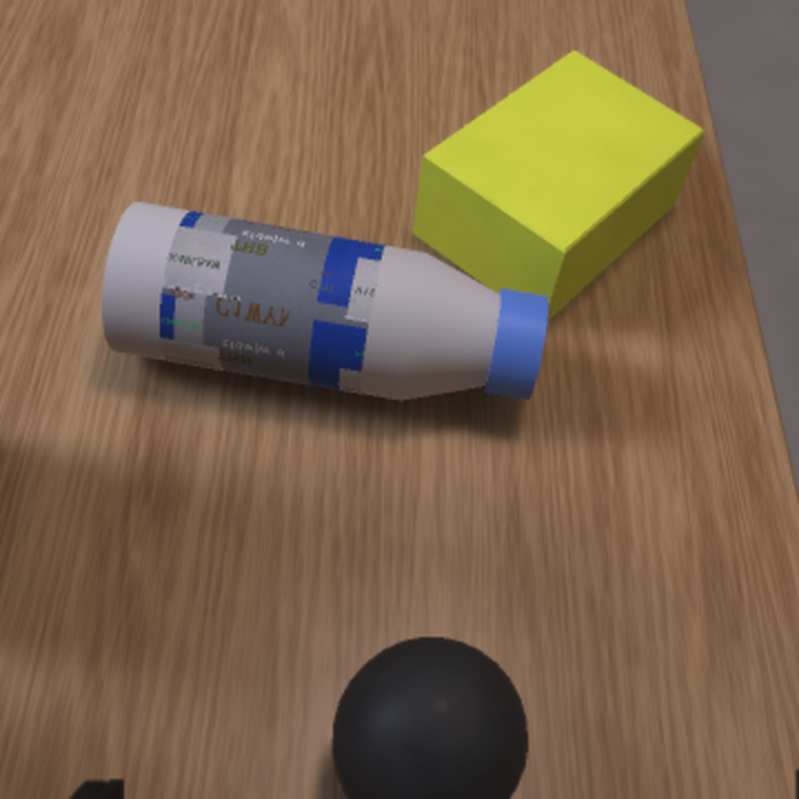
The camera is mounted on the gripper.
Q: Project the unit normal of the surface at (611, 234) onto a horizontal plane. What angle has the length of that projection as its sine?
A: 90°
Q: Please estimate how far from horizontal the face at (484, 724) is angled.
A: 27°
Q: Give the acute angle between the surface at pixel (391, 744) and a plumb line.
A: 56°
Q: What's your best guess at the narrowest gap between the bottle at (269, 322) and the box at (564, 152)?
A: 1.1 centimetres
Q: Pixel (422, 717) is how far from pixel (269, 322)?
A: 11.3 centimetres
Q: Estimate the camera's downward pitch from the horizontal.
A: 55°
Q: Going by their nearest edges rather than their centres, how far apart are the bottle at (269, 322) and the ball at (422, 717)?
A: 7.3 centimetres
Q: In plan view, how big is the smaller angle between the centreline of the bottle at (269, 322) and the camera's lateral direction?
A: 8°
